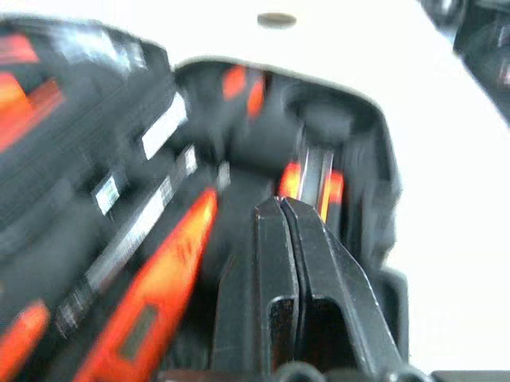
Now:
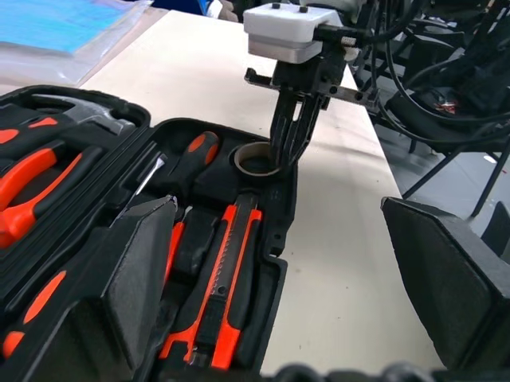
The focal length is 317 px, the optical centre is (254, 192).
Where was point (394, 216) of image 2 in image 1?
on the gripper
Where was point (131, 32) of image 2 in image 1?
out of view
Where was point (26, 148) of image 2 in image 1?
out of view
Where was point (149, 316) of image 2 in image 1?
on the gripper
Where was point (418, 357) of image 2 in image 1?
out of view
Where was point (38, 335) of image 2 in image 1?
on the gripper
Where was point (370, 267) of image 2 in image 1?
out of view
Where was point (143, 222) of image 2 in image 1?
on the gripper
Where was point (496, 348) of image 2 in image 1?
on the gripper
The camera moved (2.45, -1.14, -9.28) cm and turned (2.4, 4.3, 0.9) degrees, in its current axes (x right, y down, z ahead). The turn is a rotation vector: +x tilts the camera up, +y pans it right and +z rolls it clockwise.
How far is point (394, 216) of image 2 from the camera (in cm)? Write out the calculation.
Match in image 1: it moves with the camera, so can't triangulate
Depth ≈ 9.6 cm
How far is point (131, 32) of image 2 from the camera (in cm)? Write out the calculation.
Match in image 1: out of view, so can't triangulate
Depth ≈ 53.6 cm
